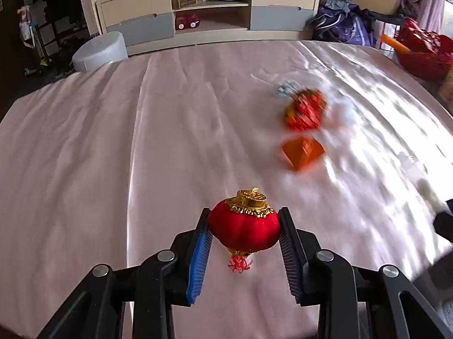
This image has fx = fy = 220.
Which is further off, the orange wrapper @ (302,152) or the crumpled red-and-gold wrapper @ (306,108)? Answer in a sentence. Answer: Of the orange wrapper @ (302,152) and the crumpled red-and-gold wrapper @ (306,108), the camera is farther from the crumpled red-and-gold wrapper.
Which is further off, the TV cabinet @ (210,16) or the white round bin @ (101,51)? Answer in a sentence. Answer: Of the TV cabinet @ (210,16) and the white round bin @ (101,51), the camera is farther from the TV cabinet.
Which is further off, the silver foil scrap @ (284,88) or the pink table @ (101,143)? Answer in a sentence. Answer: Of the silver foil scrap @ (284,88) and the pink table @ (101,143), the camera is farther from the silver foil scrap.
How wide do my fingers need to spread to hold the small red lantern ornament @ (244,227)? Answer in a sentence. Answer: Measured across, the small red lantern ornament @ (244,227) comes to 3.1 centimetres.
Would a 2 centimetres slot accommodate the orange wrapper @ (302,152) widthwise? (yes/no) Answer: No
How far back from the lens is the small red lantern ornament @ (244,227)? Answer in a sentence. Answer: In this image, the depth of the small red lantern ornament @ (244,227) is roughly 9.5 centimetres.
